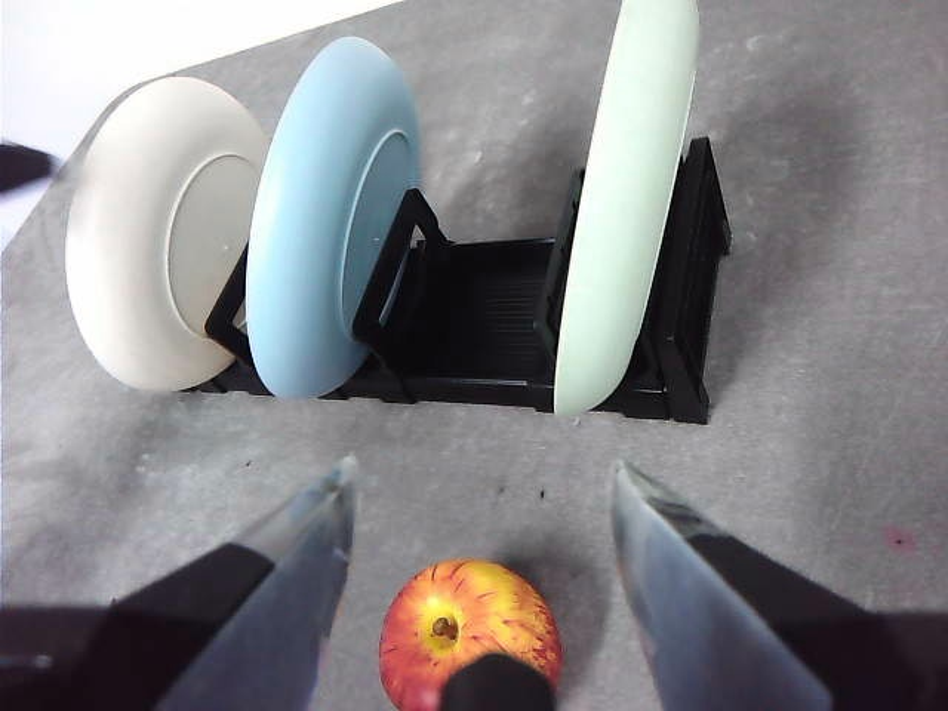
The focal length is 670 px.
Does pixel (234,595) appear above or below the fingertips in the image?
Below.
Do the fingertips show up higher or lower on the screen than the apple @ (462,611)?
Higher.
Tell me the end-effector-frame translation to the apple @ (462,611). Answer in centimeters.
Left by 0.9cm, down by 12.1cm, forward by 9.7cm.
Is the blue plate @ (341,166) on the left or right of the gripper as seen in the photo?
Left.
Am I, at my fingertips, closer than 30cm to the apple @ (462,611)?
Yes.
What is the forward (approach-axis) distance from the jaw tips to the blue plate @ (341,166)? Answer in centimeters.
About 19.1cm.
